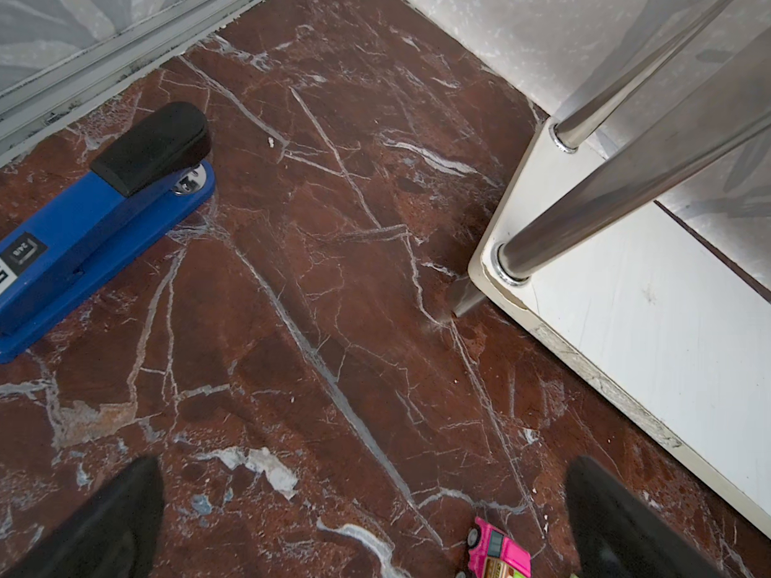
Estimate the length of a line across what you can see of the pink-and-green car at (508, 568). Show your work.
Physical size ~ 3.4 cm
Edge pixels: (467, 568), (531, 568)
Size in pixels = 531 - 467 = 64 px
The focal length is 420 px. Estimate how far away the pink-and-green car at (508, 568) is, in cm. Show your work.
Distance from the camera = focal length * physical size / size in pixels = 420 * 3.4 / 64 = 22.3 cm
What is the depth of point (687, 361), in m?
0.303
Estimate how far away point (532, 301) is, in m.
0.269
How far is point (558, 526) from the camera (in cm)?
28.0
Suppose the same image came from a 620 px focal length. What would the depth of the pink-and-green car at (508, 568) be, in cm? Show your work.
Distance from the camera = focal length * physical size / size in pixels = 620 * 3.4 / 64 = 32.9 cm
